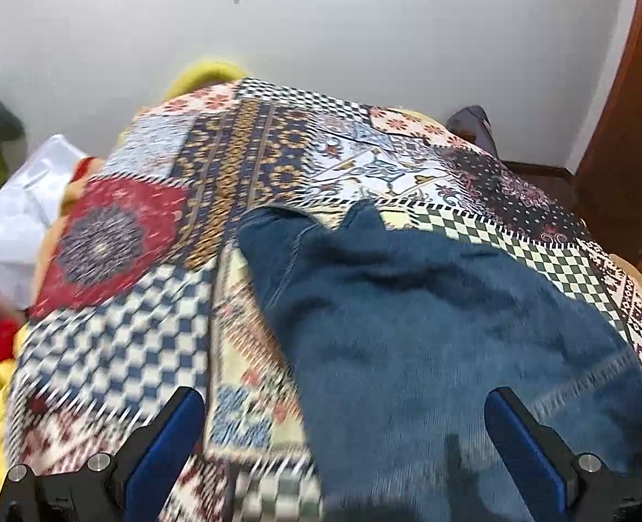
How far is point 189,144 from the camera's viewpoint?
0.451m

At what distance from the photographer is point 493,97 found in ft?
4.607

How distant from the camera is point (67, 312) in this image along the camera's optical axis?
256mm

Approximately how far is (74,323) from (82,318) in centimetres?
1.0

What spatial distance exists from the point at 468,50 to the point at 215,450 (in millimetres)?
1654

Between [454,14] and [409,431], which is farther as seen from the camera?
[454,14]

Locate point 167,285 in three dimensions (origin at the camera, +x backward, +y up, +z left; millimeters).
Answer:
(-282, -19, 137)

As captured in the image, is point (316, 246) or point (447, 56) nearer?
point (316, 246)

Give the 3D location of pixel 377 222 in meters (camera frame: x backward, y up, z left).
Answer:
(-0.272, 0.032, -0.045)

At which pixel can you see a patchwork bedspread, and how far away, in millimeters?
[150, 325], 255 millimeters

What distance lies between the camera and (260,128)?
0.471m

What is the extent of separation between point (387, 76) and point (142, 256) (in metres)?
1.293

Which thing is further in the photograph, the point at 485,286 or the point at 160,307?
the point at 160,307

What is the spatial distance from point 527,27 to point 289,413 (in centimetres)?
184.5

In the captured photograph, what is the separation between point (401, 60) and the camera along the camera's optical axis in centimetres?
122.4

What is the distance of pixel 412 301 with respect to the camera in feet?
0.593

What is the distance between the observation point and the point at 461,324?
0.171 meters

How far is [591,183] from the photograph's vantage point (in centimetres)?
161.7
